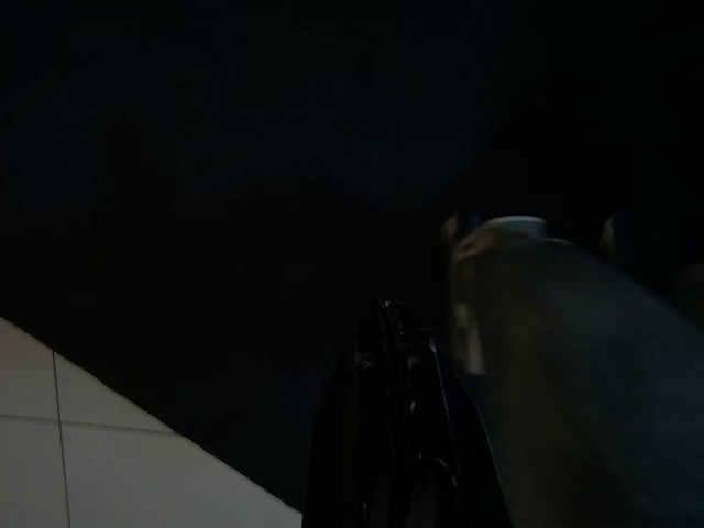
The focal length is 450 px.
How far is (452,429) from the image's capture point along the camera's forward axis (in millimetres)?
72

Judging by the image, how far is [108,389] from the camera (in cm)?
72.2

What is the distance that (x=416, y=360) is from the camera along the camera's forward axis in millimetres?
83

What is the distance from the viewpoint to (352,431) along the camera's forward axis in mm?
74

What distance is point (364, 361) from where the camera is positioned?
0.282 feet

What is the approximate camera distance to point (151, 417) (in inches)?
28.55

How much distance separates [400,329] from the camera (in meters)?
0.091

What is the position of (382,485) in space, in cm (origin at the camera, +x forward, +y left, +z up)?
(6.6, -0.4, -3.3)

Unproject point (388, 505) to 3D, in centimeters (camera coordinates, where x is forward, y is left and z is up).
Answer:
(6.5, -0.5, -3.6)

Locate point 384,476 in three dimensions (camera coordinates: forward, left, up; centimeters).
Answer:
(6.7, -0.4, -3.2)

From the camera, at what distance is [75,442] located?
29.82 inches

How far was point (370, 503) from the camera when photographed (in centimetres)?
6.5
